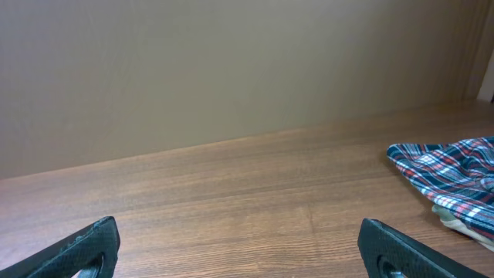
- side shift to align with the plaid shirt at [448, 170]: 30.4 centimeters to the right
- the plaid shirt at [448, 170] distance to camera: 37.1 centimeters
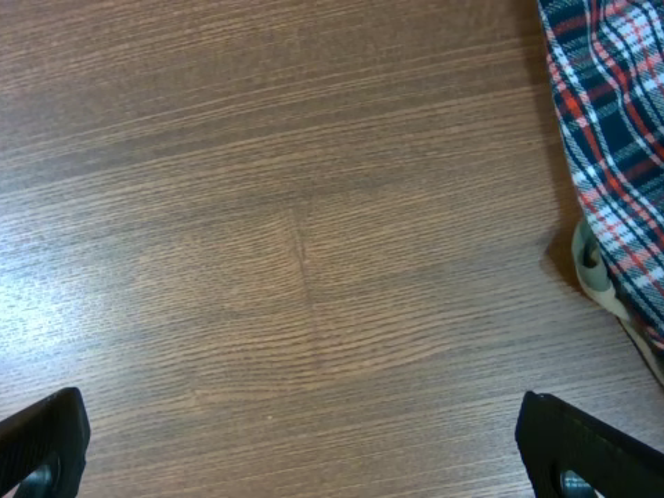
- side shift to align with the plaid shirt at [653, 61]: 18.6 centimeters to the right
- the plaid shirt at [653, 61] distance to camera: 24.3 centimeters
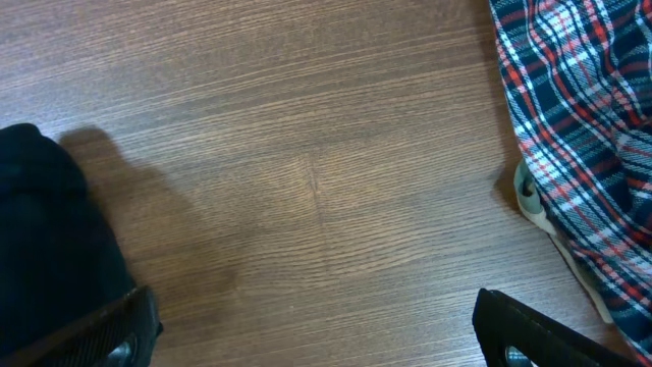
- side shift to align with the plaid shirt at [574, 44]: 18.5 centimeters to the right
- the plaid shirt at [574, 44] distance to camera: 24.3 centimeters
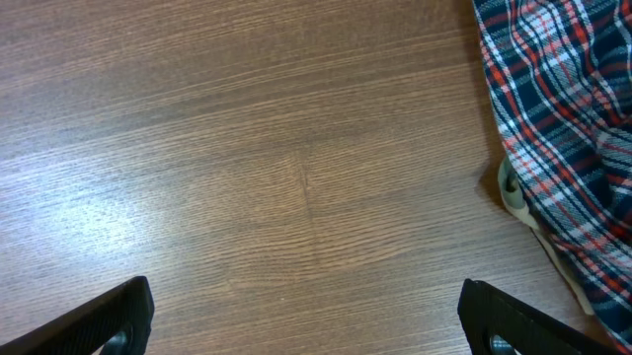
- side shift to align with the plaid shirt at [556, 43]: 18.6 centimeters to the right
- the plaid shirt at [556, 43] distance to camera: 24.4 centimeters
